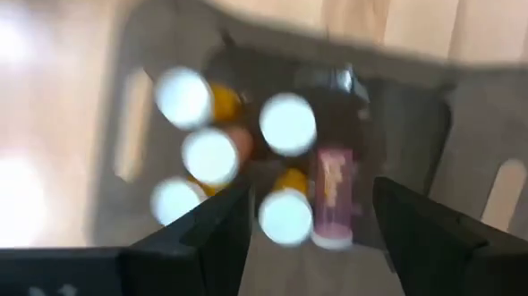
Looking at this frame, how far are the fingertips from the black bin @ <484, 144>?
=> Something like 15.6 centimeters.
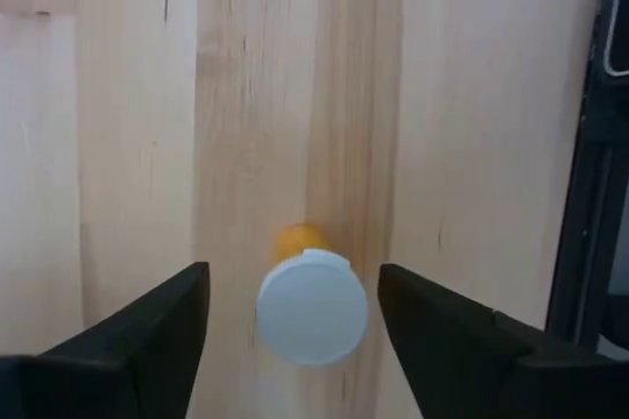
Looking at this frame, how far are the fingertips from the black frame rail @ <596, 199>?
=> Something like 12.4 centimeters.
